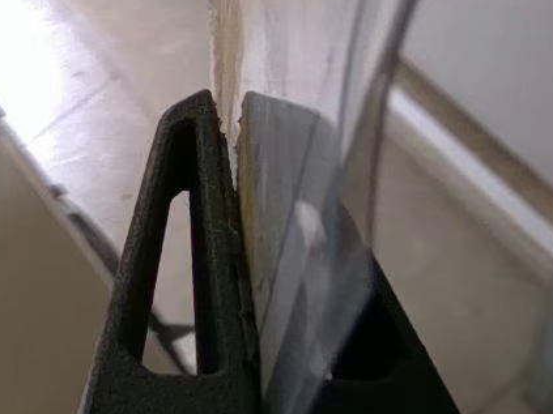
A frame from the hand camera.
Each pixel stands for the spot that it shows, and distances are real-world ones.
Query: How far apart, point to point, are the point at column 88, row 169 and the point at column 455, row 146? A rough figure will do. Tell me briefly.
Result: About 0.7 m apart.
Query: Can you tell how far the point at column 455, row 146 is from the camera? A rough figure will do. Tell me briefly.
Result: 1.3 m.
Query: Say whether the point at column 498, row 115 sits closer to the lens than the point at column 404, row 135 does.
Result: Yes.
Query: Depth-wise, how much farther is the point at column 79, row 84 than the point at column 460, row 310? A rough figure will do. Tell me briefly.
Result: Close to 0.3 m.
Query: How far does the point at column 123, row 3 lie from the point of view of this shot? A rough figure will do. Tell me briefly.
Result: Around 1.7 m.
Query: What is the distance between the camera and the point at column 88, row 169? A rough figure will do. Tell me briefly.
Result: 1.6 m or so.
